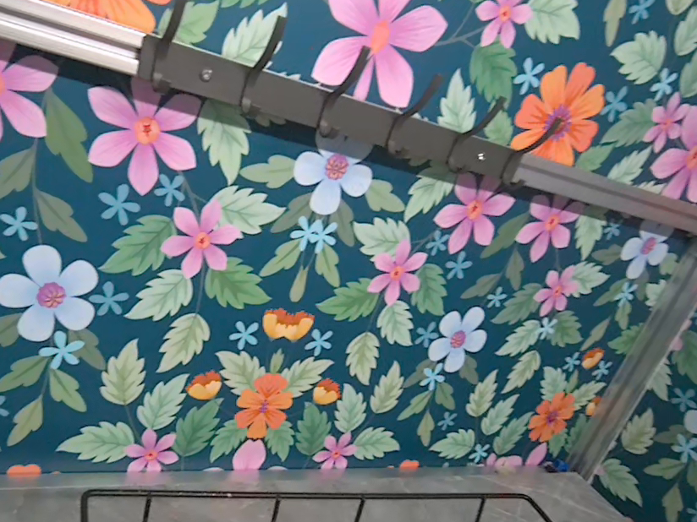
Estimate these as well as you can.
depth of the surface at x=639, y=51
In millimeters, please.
701 mm.
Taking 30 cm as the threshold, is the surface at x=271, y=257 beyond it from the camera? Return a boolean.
True
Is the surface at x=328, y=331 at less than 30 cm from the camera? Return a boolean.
False
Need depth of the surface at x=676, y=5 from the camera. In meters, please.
0.699 m.
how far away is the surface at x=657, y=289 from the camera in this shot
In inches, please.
35.6 in.
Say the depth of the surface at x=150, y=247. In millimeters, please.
523 mm.
